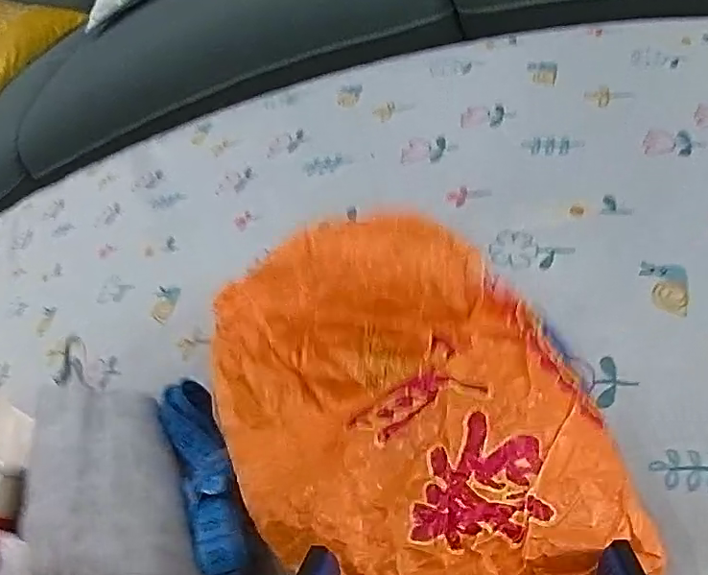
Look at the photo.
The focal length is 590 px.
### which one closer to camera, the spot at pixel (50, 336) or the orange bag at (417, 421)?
orange bag at (417, 421)

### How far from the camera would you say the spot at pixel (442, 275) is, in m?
0.160

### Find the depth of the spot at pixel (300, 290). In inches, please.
6.6

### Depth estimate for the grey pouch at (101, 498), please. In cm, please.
15.1

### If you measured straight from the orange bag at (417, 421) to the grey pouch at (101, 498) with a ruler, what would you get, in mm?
93

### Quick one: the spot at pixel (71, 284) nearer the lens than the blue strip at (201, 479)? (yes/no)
No

